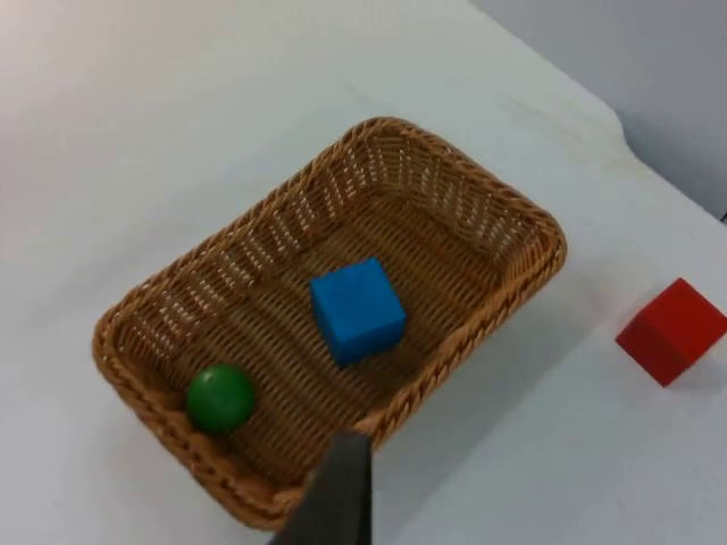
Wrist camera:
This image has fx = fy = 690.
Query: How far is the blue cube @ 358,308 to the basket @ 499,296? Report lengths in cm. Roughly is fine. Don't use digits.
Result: Ten centimetres.
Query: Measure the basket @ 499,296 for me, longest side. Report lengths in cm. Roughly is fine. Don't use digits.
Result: Thirty centimetres.
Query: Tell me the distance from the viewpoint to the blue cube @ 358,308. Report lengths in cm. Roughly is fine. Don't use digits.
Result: Forty-eight centimetres.
